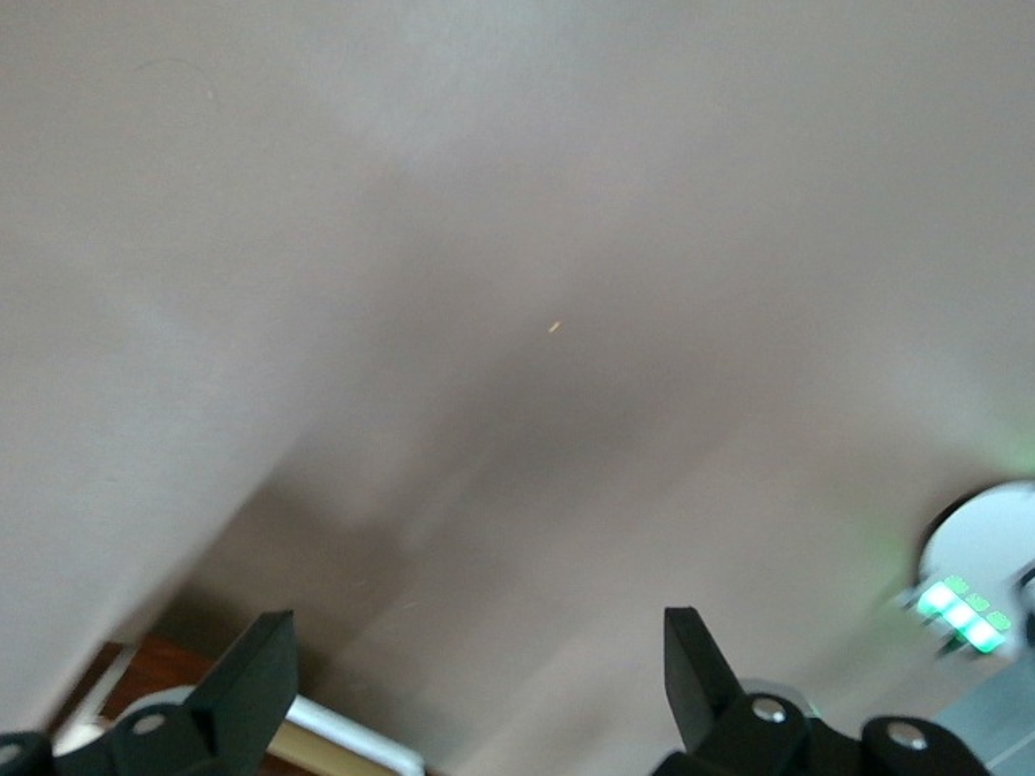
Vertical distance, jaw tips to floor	37 cm
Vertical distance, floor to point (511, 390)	0 cm
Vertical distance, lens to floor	49 cm
